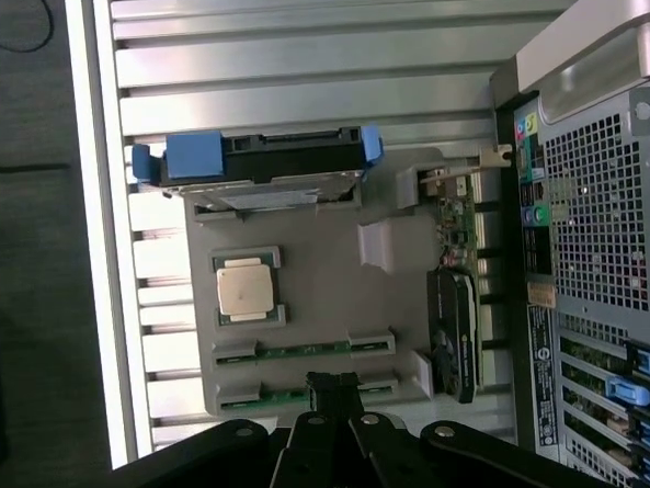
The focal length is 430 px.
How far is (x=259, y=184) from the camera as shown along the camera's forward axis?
0.696 ft

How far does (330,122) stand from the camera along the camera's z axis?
1.205ft

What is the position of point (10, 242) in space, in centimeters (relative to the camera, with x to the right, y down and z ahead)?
(-88.8, -0.3, 118.7)

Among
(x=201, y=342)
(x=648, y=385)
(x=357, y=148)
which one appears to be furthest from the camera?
(x=201, y=342)

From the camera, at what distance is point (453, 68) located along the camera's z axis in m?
0.375

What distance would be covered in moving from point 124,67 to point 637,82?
36.1 cm

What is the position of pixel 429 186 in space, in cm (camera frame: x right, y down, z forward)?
(7.7, -4.2, 32.3)

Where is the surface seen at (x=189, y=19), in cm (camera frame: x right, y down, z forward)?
(-11.4, -18.9, 36.1)

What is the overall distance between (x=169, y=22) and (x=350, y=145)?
24.9 centimetres

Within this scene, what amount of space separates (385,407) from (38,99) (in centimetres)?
131.3

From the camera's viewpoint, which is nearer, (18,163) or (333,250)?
(333,250)

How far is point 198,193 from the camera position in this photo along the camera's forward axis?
0.743ft

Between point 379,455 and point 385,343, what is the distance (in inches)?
10.21

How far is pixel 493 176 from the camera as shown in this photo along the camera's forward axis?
1.224 feet

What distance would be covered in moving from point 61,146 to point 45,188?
0.414 feet

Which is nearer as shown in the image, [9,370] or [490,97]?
[490,97]

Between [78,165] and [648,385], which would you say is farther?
[78,165]

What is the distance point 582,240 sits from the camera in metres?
0.285

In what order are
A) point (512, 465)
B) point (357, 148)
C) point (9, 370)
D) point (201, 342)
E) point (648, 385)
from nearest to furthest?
point (512, 465) < point (357, 148) < point (648, 385) < point (201, 342) < point (9, 370)

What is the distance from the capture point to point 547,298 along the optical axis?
32.9 cm

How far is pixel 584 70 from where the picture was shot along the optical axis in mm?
268

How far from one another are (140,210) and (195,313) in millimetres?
98

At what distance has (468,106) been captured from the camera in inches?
14.66
